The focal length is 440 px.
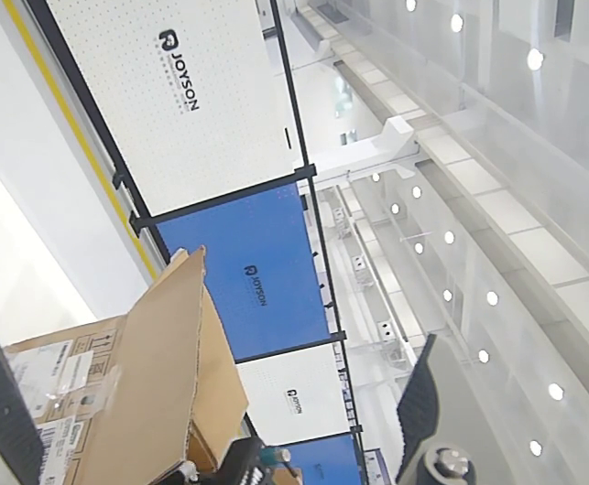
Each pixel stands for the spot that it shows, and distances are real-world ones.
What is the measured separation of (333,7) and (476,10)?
11.119 feet

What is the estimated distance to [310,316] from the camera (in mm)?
3340

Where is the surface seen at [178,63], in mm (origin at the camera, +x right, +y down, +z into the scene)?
(-591, -910, 2307)

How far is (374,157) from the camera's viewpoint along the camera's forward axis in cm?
711.9

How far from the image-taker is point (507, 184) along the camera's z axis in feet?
21.577

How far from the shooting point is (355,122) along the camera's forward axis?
8.075 meters

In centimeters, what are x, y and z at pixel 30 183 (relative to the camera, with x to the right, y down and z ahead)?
(-106.1, -25.9, 166.9)

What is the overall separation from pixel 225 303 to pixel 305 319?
24.60 inches

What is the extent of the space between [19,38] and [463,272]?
21.280 ft

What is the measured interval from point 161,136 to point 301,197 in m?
0.907

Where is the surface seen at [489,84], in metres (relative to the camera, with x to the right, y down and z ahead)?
(2.559, -2.078, 6.731)

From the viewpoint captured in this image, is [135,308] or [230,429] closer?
[135,308]

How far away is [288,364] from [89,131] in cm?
230.3

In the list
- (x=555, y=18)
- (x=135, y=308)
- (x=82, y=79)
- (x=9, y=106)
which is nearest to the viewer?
(x=135, y=308)

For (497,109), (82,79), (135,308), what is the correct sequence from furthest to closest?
(497,109), (82,79), (135,308)

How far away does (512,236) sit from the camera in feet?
20.074

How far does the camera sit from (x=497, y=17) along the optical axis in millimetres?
6244

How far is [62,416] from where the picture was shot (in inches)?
12.78

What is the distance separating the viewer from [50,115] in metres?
2.015

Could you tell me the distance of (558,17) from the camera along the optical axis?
558.2 cm

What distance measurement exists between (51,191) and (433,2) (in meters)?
6.917

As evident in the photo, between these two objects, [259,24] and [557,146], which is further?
[557,146]

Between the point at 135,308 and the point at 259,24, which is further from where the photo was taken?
the point at 259,24
